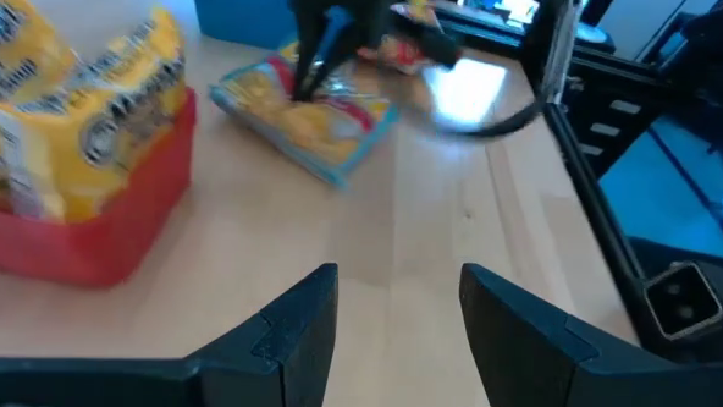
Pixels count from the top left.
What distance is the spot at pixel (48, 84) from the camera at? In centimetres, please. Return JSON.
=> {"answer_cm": 22.9}
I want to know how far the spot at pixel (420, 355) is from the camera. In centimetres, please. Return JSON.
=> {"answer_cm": 23.8}
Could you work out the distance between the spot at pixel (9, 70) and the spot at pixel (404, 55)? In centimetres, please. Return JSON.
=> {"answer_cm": 35.8}
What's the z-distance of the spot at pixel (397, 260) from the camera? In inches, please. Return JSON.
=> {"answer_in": 11.2}
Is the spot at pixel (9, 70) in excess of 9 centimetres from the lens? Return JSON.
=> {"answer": true}
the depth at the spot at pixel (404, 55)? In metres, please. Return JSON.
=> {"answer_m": 0.458}
